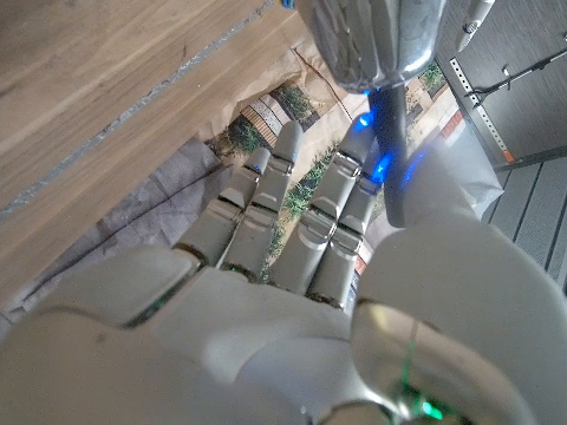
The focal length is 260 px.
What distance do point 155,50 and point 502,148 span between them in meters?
2.518

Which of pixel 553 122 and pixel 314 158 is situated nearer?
pixel 314 158

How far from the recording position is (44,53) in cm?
17.3

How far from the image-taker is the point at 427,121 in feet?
2.814

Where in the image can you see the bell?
(377, 43)

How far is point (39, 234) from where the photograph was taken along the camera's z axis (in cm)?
35.4

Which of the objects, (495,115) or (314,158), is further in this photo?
(495,115)

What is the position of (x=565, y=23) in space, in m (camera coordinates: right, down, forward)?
(1.497, -0.929, 1.325)

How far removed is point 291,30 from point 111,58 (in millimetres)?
466

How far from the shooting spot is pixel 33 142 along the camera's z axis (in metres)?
0.223

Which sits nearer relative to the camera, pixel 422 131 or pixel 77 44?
pixel 77 44

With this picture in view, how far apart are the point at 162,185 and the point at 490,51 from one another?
211.1 cm

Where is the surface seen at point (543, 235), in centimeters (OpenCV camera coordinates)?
(155.5, 12.7, 145.9)

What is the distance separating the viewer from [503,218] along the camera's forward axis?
5.751 feet

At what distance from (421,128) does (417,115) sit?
1.59 inches

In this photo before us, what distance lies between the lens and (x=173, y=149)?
548mm

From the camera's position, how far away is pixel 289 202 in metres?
0.630

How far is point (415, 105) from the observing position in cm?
84.1
